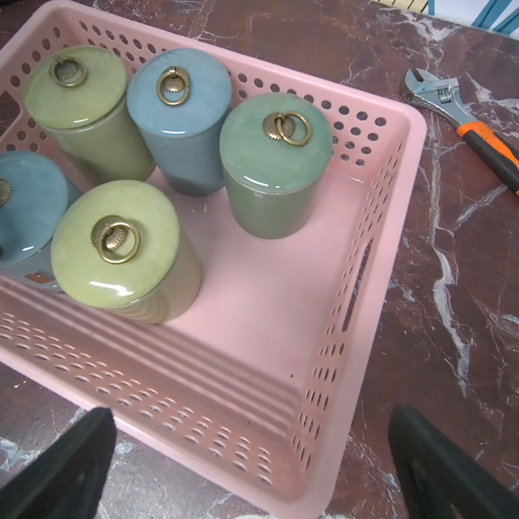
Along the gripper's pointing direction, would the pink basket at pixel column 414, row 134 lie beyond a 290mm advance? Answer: No.
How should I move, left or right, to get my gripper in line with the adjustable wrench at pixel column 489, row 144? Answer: right
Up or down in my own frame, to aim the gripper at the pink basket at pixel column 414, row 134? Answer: up
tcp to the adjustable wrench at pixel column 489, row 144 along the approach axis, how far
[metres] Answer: 0.242
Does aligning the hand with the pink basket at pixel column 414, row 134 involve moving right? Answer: Yes.
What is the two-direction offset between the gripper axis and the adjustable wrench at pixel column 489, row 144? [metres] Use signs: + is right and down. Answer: 0.234, -0.051
